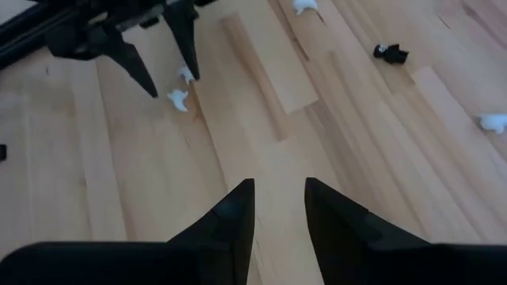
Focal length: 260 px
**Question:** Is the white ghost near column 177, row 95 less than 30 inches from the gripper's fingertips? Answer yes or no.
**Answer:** yes

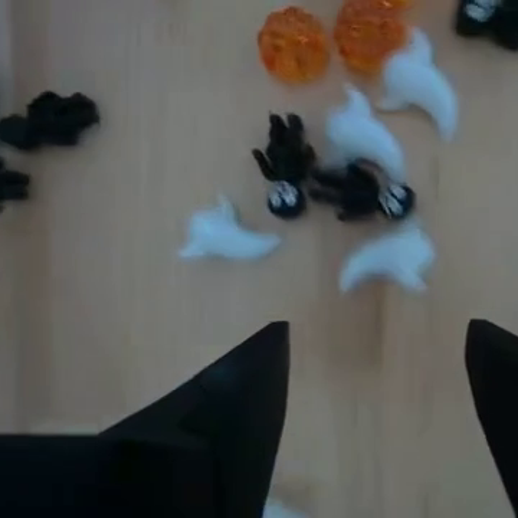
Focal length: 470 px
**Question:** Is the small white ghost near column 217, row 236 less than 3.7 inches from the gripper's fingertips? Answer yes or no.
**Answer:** yes

